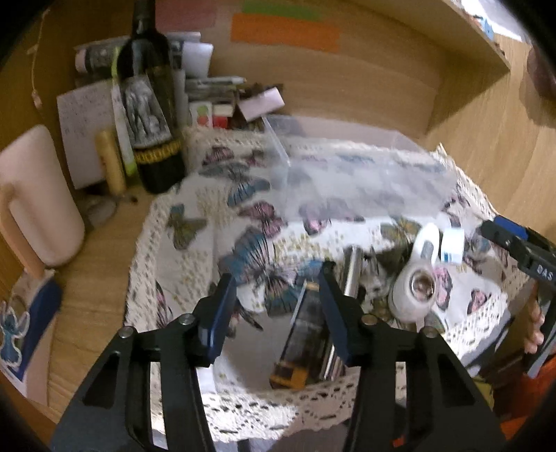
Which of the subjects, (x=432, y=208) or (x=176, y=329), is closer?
(x=176, y=329)

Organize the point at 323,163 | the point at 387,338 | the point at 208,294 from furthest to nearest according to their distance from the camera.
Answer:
the point at 323,163
the point at 208,294
the point at 387,338

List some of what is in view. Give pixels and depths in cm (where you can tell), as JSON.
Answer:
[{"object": "dark bottle", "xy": [149, 104], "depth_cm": 17.6}, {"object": "torch", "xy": [413, 288], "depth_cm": 13.9}, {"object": "pink mug", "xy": [38, 198]}]

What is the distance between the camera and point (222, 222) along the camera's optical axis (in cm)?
21.5

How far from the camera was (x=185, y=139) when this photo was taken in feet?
0.898

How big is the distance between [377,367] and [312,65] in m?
0.457

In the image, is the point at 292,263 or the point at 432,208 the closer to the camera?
the point at 292,263

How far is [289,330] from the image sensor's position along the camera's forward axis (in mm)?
142

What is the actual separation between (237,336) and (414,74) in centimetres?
61.0

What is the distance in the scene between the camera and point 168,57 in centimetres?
16.7

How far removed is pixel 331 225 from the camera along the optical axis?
228 millimetres

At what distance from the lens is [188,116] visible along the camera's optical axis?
263mm

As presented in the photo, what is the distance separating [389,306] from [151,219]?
10.02 inches

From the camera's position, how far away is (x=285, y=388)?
0.352 ft

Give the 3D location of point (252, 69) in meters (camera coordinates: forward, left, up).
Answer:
(0.324, 0.048, 0.292)

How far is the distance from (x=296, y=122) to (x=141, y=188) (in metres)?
0.250

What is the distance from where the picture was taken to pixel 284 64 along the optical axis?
12.81 inches

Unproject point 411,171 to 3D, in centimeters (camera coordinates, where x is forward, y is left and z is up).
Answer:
(20.2, -15.1, 5.9)
